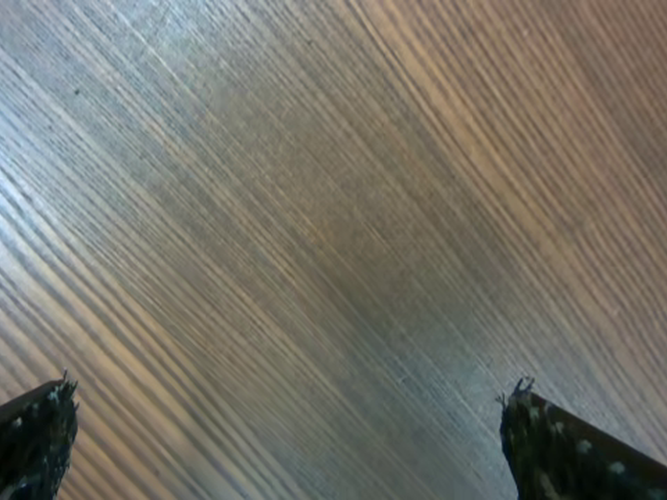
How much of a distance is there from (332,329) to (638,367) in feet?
0.392

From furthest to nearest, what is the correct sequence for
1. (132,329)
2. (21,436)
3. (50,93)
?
(132,329) > (50,93) > (21,436)

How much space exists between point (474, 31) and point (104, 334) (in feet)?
0.545

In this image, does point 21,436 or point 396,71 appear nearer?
point 21,436

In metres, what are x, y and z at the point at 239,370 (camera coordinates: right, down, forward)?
(-0.036, 0.046, 0.169)

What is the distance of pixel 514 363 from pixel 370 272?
0.067 m

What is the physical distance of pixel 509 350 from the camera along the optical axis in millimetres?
176

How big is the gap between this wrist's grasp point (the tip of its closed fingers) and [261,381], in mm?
80

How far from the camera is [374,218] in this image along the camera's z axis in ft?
0.524

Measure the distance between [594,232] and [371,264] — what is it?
0.080m

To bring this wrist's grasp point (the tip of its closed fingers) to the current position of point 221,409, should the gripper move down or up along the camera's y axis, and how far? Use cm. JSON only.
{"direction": "down", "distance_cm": 2.8}

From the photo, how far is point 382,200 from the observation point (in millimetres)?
158

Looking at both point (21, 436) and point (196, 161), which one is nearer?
point (21, 436)

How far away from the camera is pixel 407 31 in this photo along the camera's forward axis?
0.146 metres

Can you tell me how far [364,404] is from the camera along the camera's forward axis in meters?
0.177

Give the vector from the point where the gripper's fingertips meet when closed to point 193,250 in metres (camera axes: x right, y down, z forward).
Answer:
(-0.041, -0.034, 0.062)

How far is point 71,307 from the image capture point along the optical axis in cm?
15.8

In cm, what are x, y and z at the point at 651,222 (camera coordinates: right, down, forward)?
(11.2, -1.0, 16.9)

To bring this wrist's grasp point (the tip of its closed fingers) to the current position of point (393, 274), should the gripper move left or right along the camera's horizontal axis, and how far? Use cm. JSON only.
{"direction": "right", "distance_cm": 3.1}

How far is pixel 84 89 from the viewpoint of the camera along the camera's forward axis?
141mm

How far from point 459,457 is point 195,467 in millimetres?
107

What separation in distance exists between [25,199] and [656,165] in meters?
0.219

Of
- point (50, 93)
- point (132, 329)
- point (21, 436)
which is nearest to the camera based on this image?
point (21, 436)

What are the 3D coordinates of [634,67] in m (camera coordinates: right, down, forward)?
(0.098, -0.060, 0.156)

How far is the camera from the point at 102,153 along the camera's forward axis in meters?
0.146

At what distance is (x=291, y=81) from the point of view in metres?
0.146
